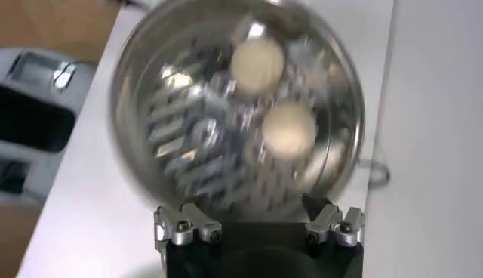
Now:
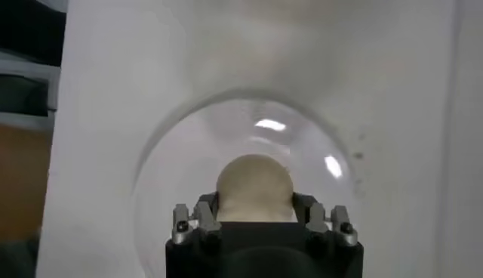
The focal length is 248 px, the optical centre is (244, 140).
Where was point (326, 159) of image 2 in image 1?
out of view
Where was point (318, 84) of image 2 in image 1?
hidden
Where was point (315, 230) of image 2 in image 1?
on the gripper
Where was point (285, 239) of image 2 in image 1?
on the gripper
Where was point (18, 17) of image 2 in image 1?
[18, 115]
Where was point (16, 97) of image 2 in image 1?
out of view
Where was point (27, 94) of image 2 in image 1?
[5, 172]
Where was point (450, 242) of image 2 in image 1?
out of view
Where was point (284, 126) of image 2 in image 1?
out of view
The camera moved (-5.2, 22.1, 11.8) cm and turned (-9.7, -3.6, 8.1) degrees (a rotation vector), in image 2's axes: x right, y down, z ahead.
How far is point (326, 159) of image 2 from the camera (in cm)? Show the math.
In image 1: out of view, so can't triangulate
Estimated depth ~ 35.9 cm
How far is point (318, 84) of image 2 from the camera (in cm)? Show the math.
In image 1: hidden, so can't triangulate
Estimated depth ~ 37.3 cm
